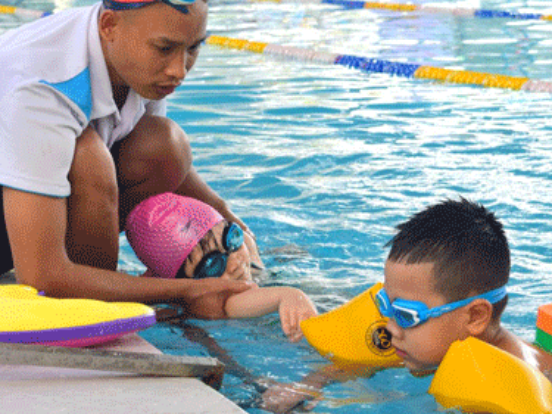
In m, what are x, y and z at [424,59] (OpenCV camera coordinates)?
(1.21, -1.20, 9.46)

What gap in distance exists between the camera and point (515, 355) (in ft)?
9.10

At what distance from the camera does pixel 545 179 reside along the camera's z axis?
522cm

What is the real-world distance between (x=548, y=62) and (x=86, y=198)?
6.90 meters

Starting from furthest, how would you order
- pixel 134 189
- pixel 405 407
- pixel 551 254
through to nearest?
pixel 551 254
pixel 134 189
pixel 405 407

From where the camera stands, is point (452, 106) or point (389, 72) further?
point (389, 72)

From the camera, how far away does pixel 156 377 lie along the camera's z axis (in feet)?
8.49

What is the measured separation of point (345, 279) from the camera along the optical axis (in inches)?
150

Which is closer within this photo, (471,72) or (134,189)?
(134,189)

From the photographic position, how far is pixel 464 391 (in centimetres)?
247

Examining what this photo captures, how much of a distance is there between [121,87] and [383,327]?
3.04ft

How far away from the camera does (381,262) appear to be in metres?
4.00

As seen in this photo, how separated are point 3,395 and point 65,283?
0.46m

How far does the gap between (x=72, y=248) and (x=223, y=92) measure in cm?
520

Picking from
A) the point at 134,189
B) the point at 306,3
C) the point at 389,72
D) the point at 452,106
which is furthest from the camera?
the point at 306,3

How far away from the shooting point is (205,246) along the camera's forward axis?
3297 mm

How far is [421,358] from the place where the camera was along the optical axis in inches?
108

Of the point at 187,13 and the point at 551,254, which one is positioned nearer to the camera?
the point at 187,13

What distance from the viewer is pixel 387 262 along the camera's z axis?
274 cm

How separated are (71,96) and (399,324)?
97 centimetres

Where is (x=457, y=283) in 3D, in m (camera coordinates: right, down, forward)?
(0.41, 0.17, 2.62)

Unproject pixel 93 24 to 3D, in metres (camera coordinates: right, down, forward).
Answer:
(-0.46, -0.46, 2.92)

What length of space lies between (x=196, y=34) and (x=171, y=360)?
2.54 feet
